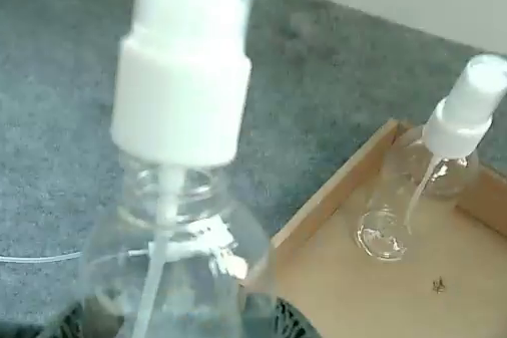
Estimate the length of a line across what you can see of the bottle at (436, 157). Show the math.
Physical size ~ 3.8 cm
Edge pixels: (405, 133), (471, 183)
Size in pixels = sqrt((471 - 405)**2 + (183 - 133)**2) = 83 px
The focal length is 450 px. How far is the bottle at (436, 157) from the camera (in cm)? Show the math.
Distance from the camera = focal length * physical size / size in pixels = 450 * 3.8 / 83 = 20.6 cm
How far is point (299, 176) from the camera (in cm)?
32.1
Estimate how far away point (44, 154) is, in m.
0.348
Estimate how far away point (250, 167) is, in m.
0.327
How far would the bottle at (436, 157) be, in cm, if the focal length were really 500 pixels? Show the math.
Distance from the camera = focal length * physical size / size in pixels = 500 * 3.8 / 83 = 22.9 cm
